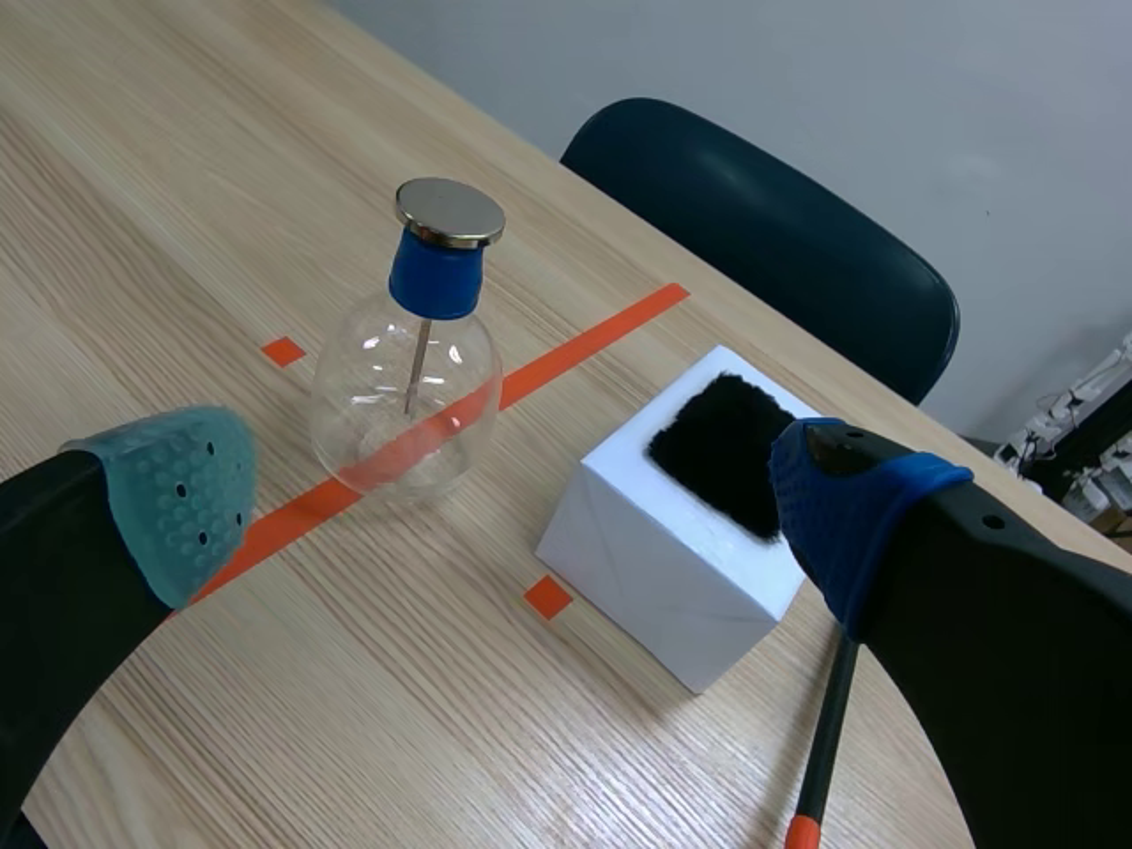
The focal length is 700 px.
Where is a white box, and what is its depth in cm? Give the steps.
Location: (681, 575)
Edges: (616, 432), (796, 589)
Size in pixels = √((796 - 616)² + (589 - 432)²) = 239 px
Actual size ≈ 10.9 cm
Depth = focal length · actual size / size in pixels = 700 · 10.9 / 239 = 31.9 cm
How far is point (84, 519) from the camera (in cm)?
8.0
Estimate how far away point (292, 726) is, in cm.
27.9
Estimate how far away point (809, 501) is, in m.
0.106
